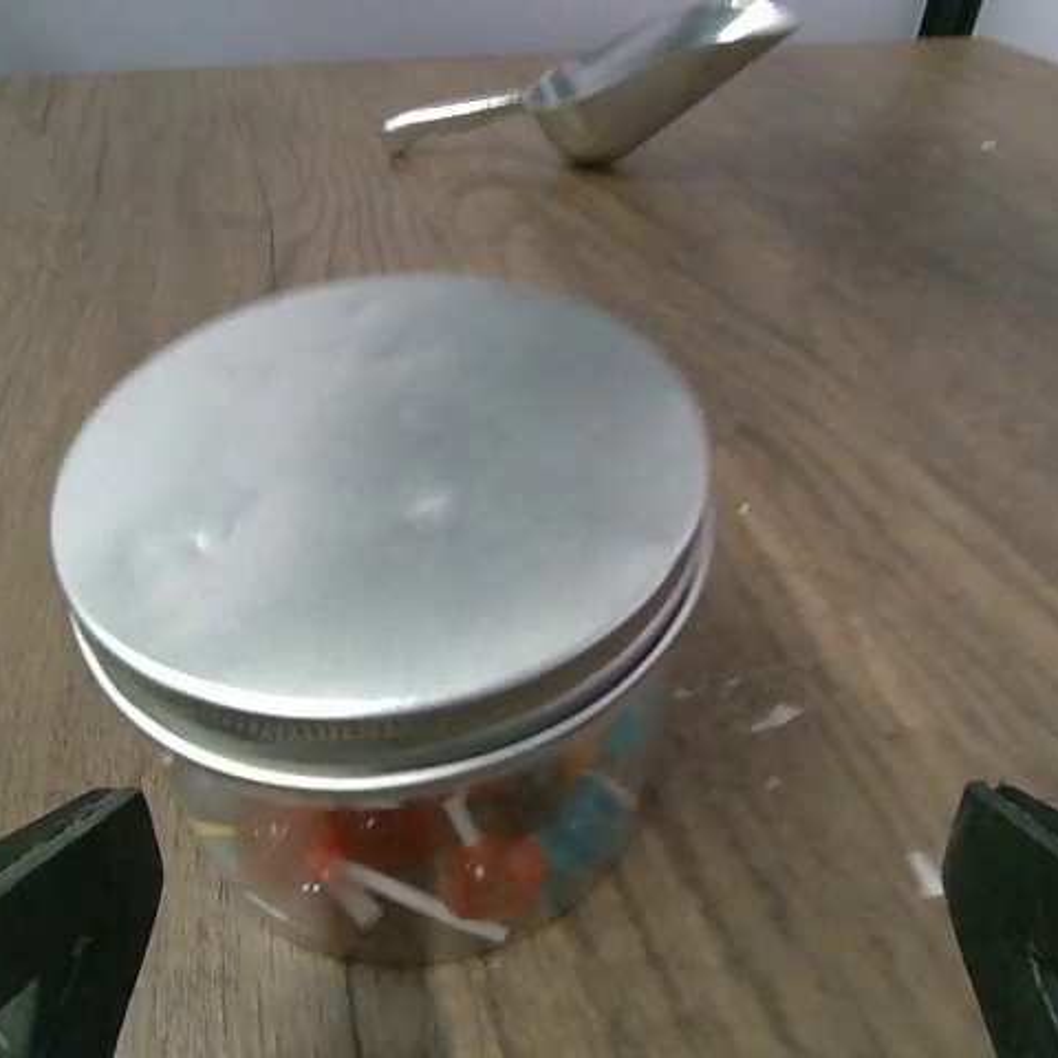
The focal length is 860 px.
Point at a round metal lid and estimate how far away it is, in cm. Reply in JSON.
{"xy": [375, 501], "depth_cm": 10.3}
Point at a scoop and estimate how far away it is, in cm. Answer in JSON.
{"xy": [611, 98], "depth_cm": 35.1}
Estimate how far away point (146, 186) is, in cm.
35.6
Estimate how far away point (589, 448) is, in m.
0.109
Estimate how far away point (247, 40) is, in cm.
53.6
